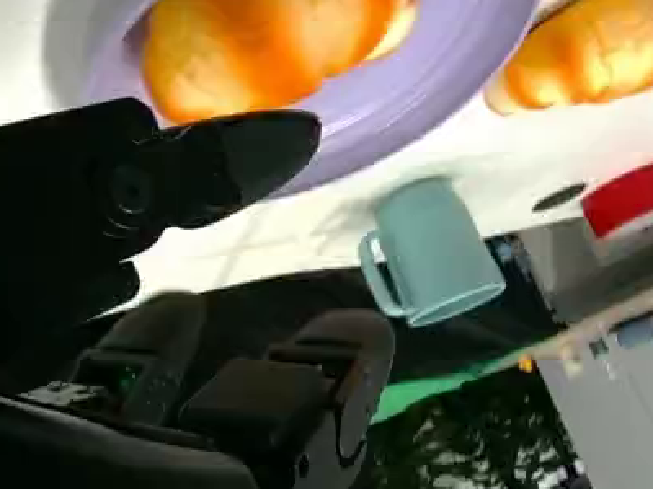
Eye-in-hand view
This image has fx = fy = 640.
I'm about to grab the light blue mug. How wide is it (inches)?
approximately 3.6 inches
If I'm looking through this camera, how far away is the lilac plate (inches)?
approximately 11.0 inches
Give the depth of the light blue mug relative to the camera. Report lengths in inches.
approximately 18.2 inches
